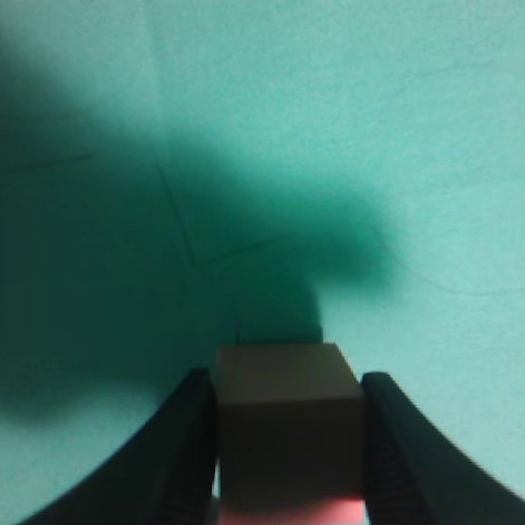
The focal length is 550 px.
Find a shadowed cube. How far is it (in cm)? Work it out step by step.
Position in the image: (291, 400)
Opposite edges: (218, 440), (363, 435)
Apparent size = sqrt((363 - 218)^2 + (440 - 435)^2) = 145 px
True size ≈ 2.7 cm
Depth = focal length * true size / apparent size = 550 * 2.7 / 145 = 10.2 cm
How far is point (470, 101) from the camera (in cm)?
14.0
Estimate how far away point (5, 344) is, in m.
0.137
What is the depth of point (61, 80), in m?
0.133
